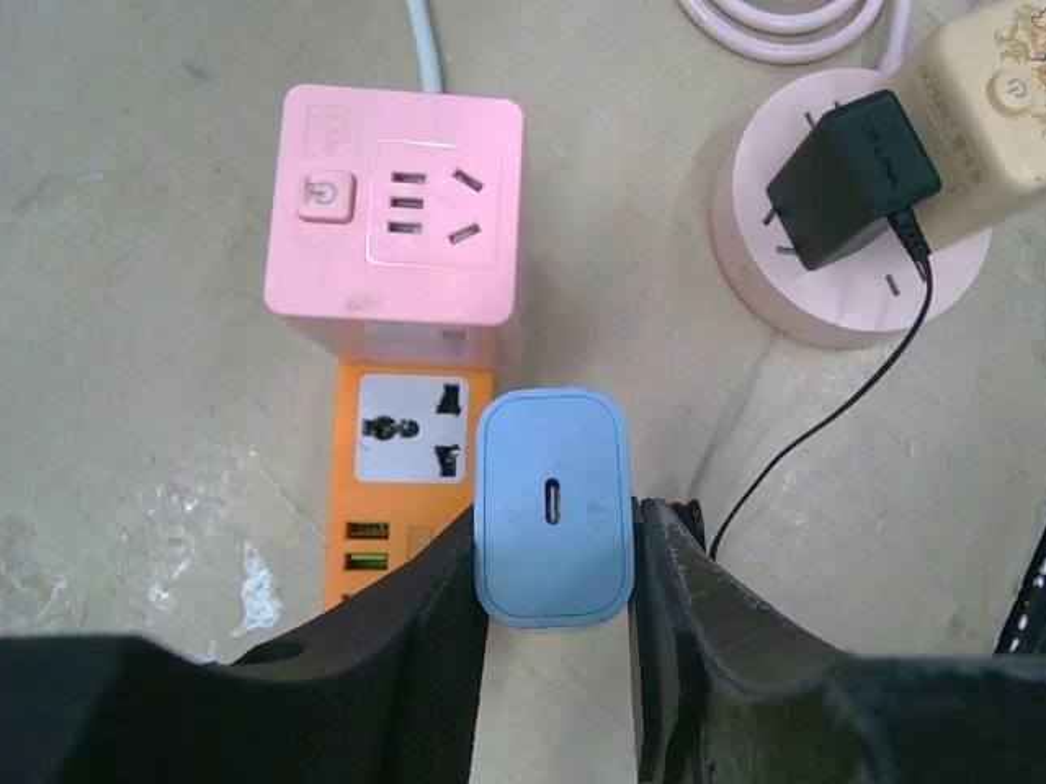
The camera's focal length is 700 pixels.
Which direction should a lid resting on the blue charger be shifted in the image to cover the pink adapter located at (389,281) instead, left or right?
Left.
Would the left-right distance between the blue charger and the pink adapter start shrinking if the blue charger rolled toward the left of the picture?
Yes.
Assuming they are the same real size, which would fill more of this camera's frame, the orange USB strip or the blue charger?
The blue charger.
